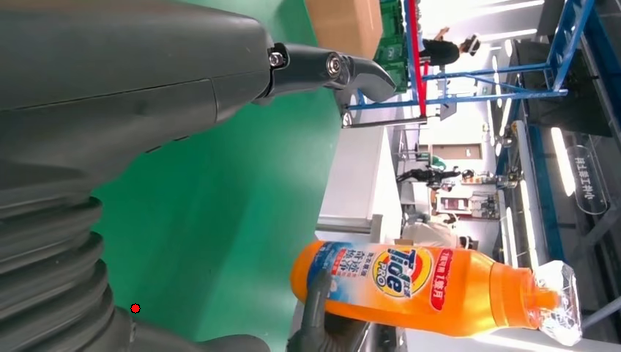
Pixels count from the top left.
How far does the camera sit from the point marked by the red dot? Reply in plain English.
Looks like 34.5 cm.
